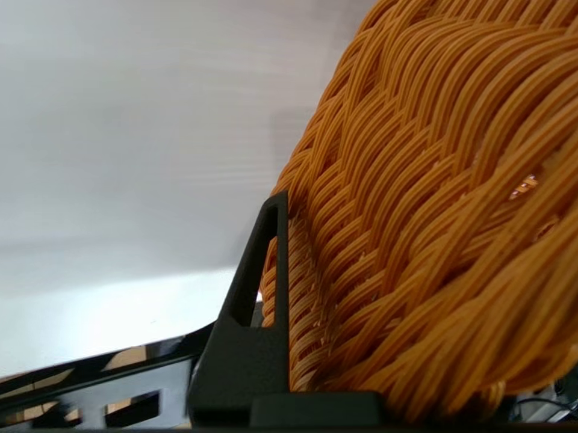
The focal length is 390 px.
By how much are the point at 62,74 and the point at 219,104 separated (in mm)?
66

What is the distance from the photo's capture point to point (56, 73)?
0.154 meters

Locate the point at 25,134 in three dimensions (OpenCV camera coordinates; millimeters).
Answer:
(-110, -34, 164)

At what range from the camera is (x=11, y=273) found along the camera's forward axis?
0.207m

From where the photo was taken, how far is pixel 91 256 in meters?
0.221

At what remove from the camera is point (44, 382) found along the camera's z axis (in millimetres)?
320

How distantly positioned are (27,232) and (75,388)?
0.193 m

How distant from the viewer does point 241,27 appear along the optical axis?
0.171 m

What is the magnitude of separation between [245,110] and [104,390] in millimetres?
281

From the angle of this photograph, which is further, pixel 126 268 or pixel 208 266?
pixel 208 266

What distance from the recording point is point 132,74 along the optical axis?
0.544 ft

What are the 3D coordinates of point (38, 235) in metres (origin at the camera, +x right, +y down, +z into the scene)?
(-0.126, 0.010, 0.198)

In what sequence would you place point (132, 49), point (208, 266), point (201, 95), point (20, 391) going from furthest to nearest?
1. point (20, 391)
2. point (208, 266)
3. point (201, 95)
4. point (132, 49)

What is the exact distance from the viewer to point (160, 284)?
25.9cm

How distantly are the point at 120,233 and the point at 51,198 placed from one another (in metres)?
0.040

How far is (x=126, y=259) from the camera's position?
23.3 cm

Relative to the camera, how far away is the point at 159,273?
0.253 meters

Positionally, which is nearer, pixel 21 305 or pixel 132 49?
pixel 132 49

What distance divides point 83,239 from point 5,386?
7.55 inches

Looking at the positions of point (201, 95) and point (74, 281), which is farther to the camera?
point (74, 281)

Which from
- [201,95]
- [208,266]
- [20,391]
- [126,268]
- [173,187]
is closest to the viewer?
[201,95]

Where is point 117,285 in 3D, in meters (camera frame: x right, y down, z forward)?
(-0.107, 0.043, 0.244)

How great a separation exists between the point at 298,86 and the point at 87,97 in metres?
0.099
